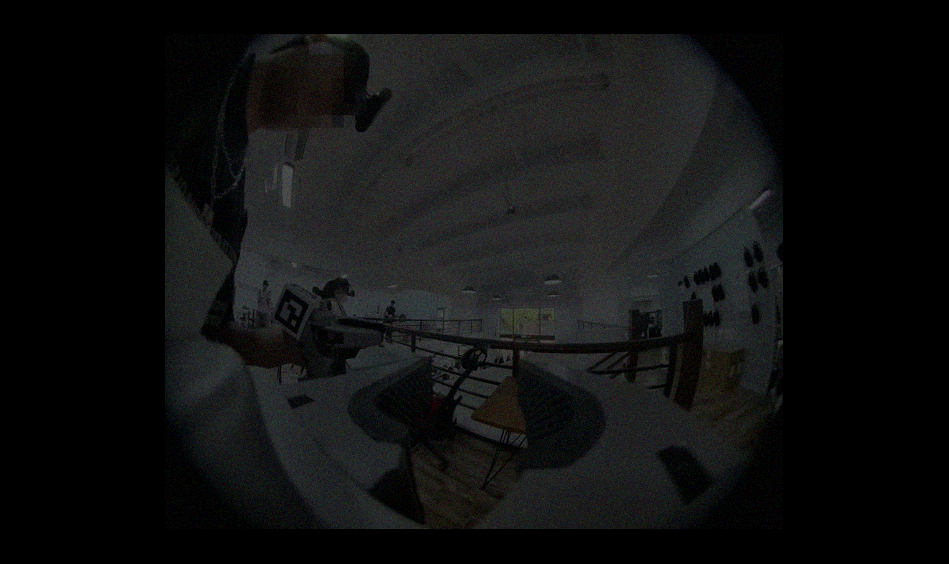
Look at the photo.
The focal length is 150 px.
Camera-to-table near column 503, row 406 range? 0.67 meters.
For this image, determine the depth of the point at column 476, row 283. 6.75 meters.
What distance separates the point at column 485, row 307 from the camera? 6.73 meters.
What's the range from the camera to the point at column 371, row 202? 2.58 meters.
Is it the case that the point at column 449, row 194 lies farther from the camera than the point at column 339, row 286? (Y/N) Y.
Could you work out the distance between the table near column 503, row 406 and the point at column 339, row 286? 1.70 meters.
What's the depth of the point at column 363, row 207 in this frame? 2.67 meters.
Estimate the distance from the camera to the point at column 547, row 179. 2.27 meters.
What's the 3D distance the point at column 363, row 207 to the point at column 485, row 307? 5.86 meters.
